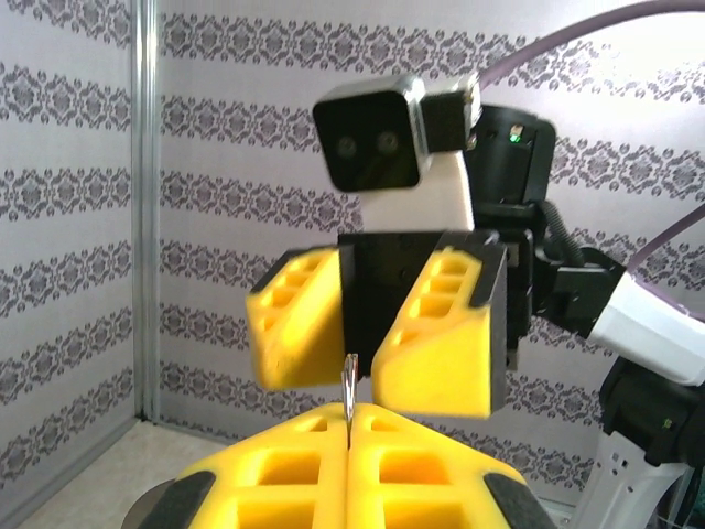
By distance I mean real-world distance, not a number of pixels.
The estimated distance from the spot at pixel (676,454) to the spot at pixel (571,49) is 21 inches.
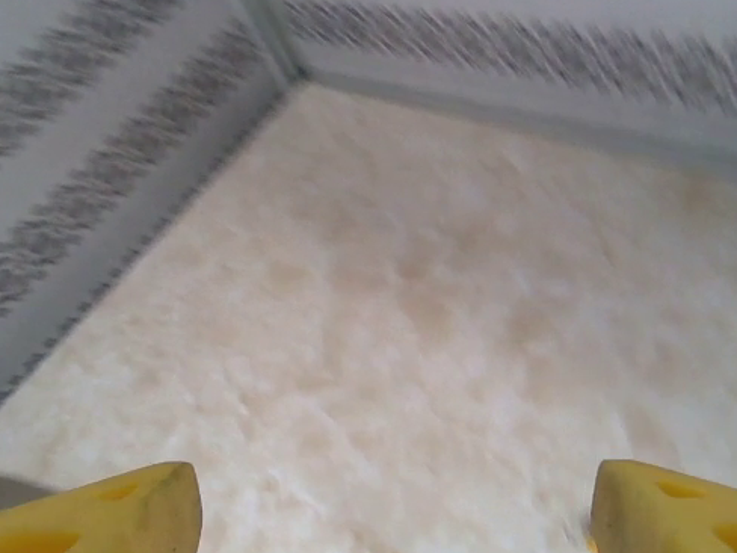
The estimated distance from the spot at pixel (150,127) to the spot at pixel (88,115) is 3 inches.
